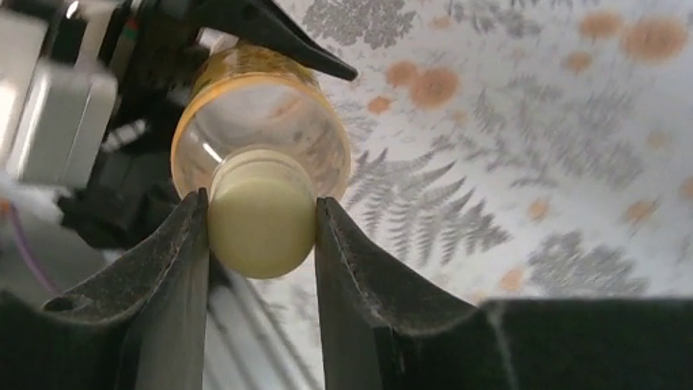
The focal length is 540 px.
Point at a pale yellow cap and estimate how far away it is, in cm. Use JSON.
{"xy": [261, 214], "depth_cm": 13.9}
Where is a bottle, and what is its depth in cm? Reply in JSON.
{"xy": [283, 105], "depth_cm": 18.2}
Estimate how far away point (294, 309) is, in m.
0.472
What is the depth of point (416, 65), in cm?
52.8
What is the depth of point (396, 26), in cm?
56.9
